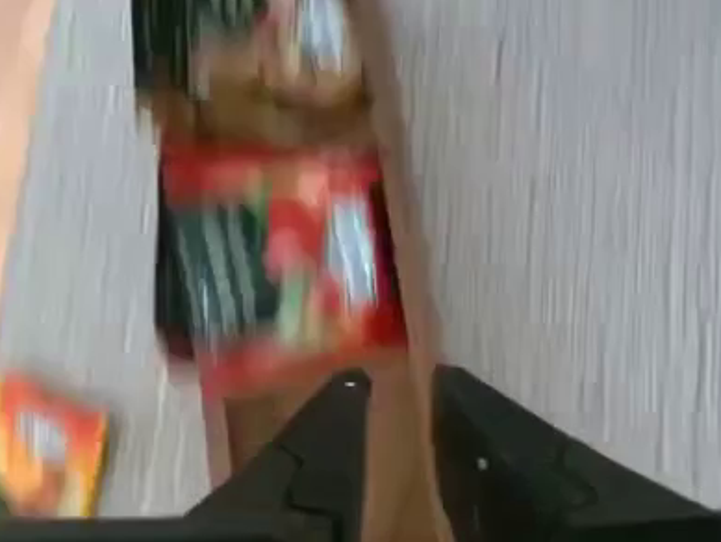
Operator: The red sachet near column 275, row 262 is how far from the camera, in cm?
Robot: 17.9
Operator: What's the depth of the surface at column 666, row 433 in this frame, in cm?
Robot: 21.2
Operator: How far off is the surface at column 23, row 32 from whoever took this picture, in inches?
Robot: 11.6
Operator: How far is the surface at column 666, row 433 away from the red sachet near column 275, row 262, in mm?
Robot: 148
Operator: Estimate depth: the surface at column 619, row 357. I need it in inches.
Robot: 8.6
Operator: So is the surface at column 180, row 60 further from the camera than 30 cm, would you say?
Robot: No.
